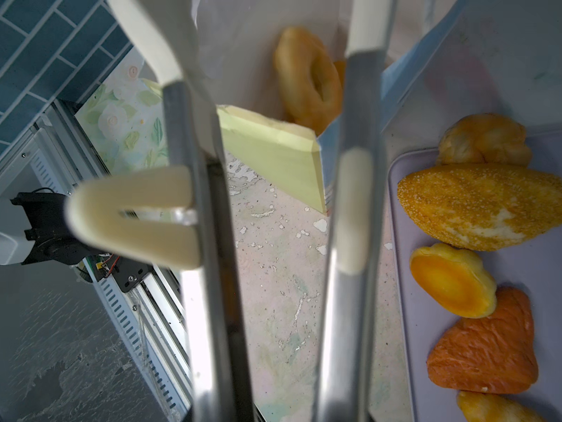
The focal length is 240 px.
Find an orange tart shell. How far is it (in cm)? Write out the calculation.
Position in the image: (451, 280)
Edge pixels: (435, 300), (477, 255)
Apparent size = sqrt((477 - 435)^2 + (300 - 255)^2) = 62 px
True size ≈ 6.9 cm
Depth = focal length * true size / apparent size = 240 * 6.9 / 62 = 26.7 cm
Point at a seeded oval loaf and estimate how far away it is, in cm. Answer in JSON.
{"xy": [484, 206], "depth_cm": 24.9}
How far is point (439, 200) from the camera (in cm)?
26.7
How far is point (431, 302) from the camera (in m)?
0.327
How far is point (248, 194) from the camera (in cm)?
39.6
